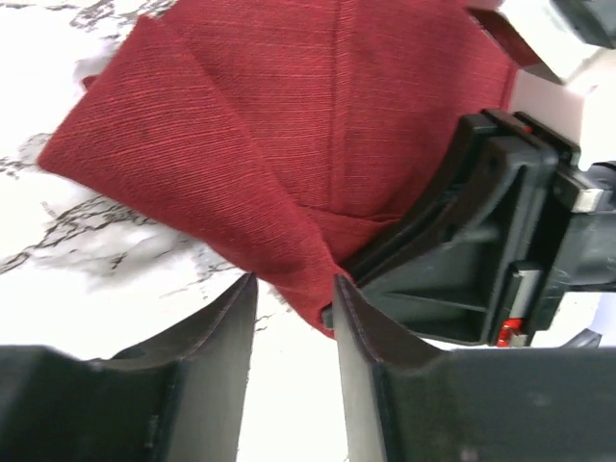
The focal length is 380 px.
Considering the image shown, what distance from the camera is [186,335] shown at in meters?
0.087

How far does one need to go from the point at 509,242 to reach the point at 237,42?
0.450 ft

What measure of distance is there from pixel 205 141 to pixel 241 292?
0.170 ft

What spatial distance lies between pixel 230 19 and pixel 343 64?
0.057 m

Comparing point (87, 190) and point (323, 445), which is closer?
point (87, 190)

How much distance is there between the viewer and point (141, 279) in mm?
160

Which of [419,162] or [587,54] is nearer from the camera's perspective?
[587,54]

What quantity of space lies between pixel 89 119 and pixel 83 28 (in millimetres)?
38

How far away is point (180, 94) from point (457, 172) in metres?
0.122

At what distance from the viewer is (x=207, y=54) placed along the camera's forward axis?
0.145 m

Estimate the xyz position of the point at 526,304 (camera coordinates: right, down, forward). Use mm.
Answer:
(98, 31, 169)

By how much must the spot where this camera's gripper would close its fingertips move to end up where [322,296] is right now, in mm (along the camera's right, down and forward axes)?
(12, 12, 38)

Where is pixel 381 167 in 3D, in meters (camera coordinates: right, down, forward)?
(0.040, -0.039, 0.215)

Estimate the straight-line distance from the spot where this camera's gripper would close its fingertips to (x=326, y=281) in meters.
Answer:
0.033

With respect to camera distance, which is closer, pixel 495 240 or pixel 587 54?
pixel 587 54

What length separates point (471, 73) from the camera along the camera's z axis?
0.233 m

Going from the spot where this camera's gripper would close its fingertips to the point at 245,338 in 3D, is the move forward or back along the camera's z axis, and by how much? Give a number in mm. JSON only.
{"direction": "back", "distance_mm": 26}

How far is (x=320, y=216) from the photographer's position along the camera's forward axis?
0.195 m

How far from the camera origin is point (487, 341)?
186mm

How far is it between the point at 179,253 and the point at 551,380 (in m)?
0.155

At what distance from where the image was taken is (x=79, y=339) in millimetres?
153

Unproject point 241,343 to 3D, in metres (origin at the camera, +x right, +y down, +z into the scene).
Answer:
(-0.021, 0.033, 0.114)

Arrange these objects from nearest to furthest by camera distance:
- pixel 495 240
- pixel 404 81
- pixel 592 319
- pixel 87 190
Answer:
pixel 87 190 → pixel 495 240 → pixel 404 81 → pixel 592 319

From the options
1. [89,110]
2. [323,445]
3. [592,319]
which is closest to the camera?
[89,110]

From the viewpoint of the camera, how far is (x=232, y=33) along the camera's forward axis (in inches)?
5.78

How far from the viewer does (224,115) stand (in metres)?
0.131

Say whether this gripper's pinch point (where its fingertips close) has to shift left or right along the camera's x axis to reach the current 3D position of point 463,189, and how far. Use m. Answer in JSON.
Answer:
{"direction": "right", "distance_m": 0.072}
